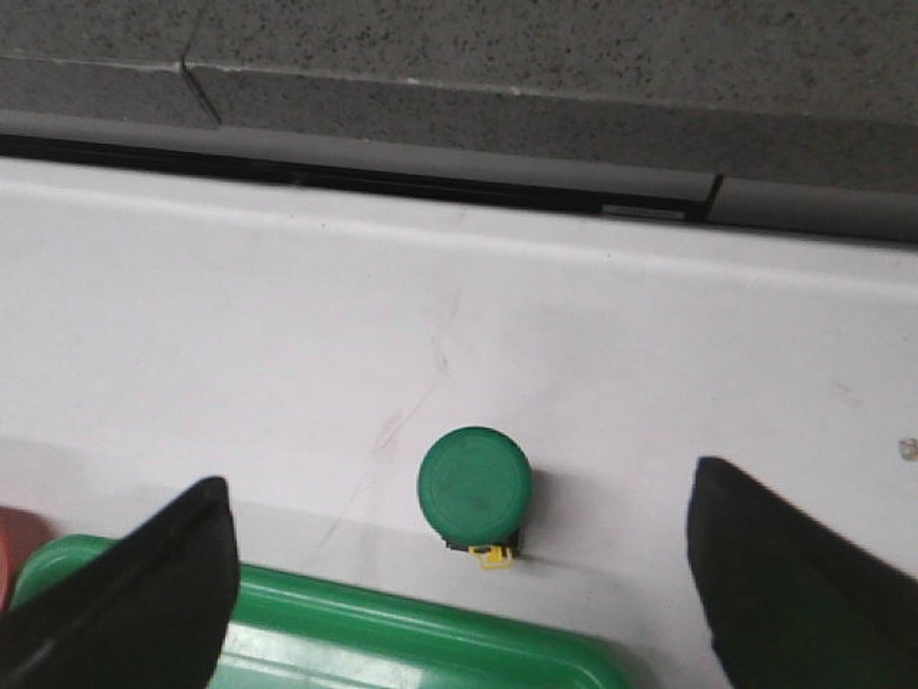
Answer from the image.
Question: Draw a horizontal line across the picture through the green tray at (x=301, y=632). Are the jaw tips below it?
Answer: No

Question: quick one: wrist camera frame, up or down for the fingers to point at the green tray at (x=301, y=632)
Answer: Down

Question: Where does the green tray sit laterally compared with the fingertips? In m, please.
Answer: 0.065 m to the left

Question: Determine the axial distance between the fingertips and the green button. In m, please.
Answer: Approx. 0.102 m

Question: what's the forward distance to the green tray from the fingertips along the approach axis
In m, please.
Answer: Approx. 0.126 m

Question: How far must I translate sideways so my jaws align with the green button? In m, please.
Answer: 0.004 m to the right

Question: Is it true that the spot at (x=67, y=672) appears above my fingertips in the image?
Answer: No

